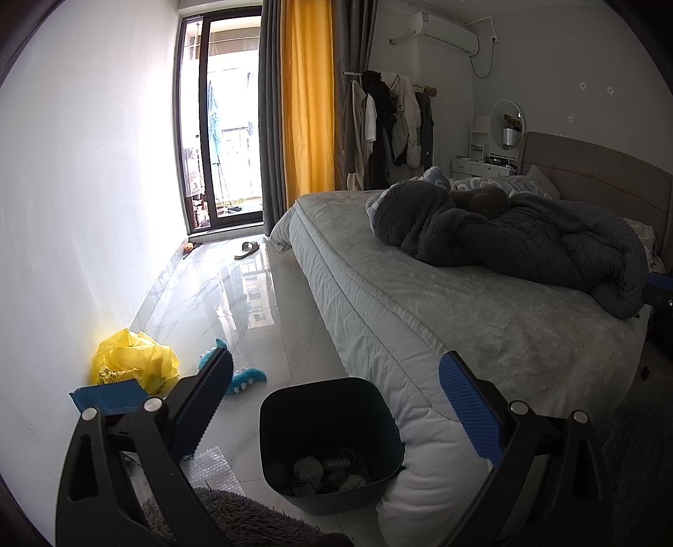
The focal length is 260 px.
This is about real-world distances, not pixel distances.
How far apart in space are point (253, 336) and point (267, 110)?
5.339 feet

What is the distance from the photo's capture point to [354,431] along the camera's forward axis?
52.7 cm

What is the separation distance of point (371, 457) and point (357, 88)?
2122 millimetres

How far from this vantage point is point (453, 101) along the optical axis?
2.050 metres

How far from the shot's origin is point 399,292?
1.466 feet

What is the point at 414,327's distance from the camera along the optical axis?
14.50 inches

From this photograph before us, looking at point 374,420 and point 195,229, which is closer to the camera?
point 374,420

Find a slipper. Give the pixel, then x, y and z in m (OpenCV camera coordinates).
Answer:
(248, 250), at (-0.619, -0.202, 1.791)

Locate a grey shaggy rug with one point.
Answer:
(236, 518)

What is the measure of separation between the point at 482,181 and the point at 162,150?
2.089 metres

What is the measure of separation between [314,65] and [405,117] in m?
0.864

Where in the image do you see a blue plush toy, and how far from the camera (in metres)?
[240,377], 0.764 metres

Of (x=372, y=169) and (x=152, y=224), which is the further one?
(x=372, y=169)

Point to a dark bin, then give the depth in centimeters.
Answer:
[328,438], 53.6 centimeters

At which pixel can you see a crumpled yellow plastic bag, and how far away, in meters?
[135,362], 0.635 meters

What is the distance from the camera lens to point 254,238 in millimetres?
2081

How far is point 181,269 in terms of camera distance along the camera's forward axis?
160.5cm

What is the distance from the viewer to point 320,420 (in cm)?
49.7

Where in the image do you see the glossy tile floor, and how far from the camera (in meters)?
[253, 303], 1.223 meters

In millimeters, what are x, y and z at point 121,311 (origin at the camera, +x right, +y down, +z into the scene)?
(-927, 141, 835)

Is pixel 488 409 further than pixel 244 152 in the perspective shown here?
No

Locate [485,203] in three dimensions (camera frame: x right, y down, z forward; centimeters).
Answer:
(42.0, -21.1, 61.0)

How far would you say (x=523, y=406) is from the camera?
0.206ft
